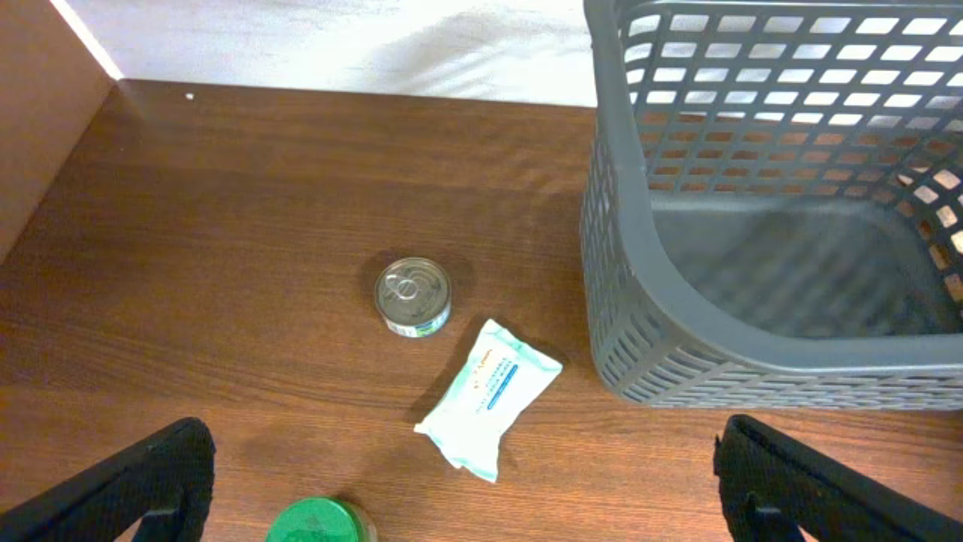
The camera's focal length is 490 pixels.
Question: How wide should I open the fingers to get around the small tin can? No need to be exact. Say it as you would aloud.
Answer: seventy-four millimetres

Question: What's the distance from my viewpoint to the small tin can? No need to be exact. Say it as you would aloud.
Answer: four hundred eighty-five millimetres

